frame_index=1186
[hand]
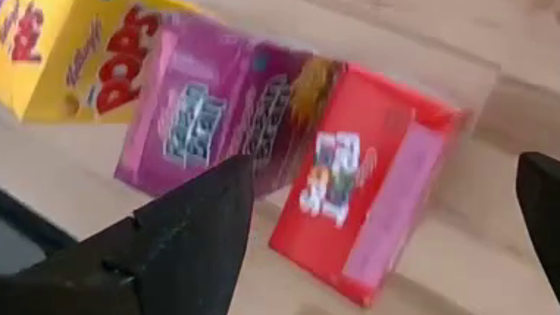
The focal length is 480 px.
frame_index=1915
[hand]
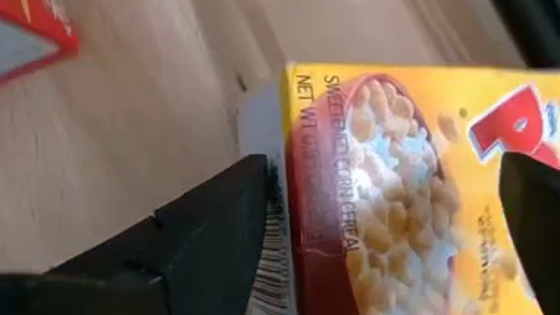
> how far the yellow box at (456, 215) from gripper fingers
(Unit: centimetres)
1.7 cm
